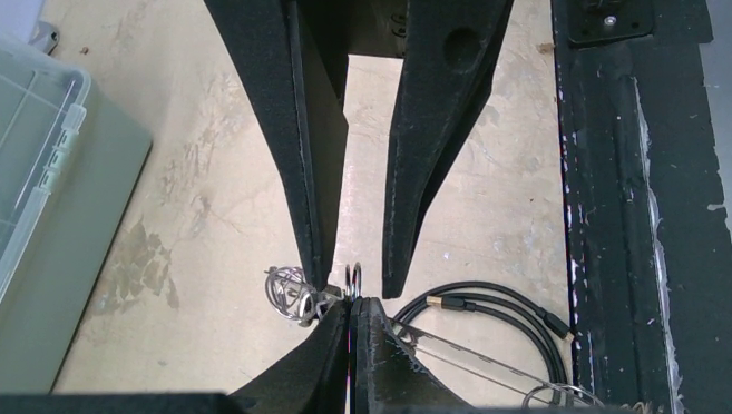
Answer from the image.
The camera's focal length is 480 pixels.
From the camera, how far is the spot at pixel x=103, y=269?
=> 20.6 in
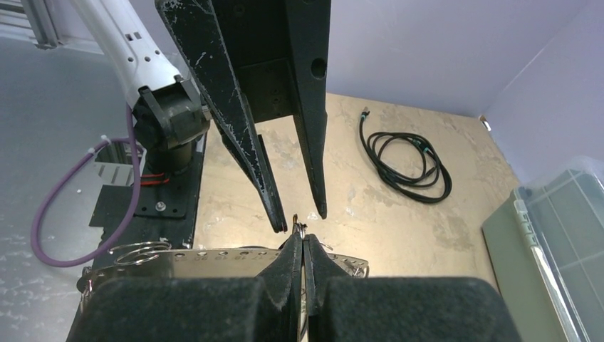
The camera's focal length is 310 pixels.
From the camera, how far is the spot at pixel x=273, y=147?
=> 22.8 in
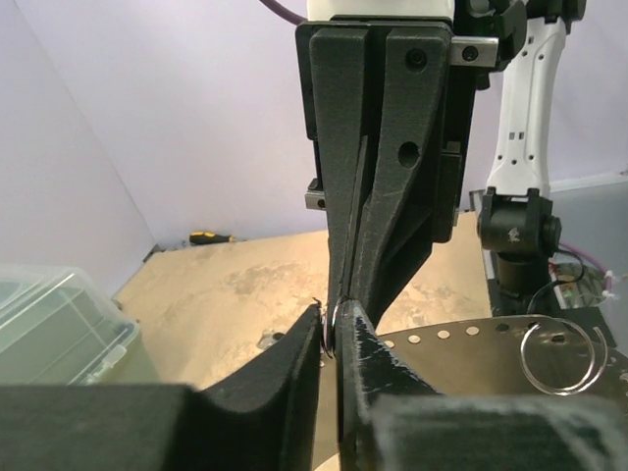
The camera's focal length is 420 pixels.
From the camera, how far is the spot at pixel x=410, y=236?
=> 7.3 in
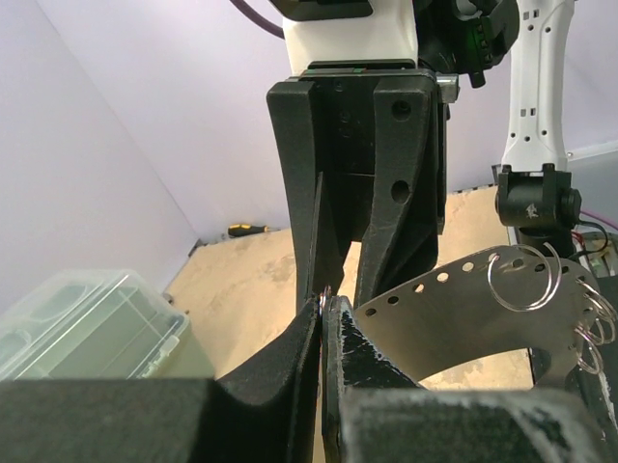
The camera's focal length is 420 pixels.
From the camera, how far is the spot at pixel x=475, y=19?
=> 10.0 in
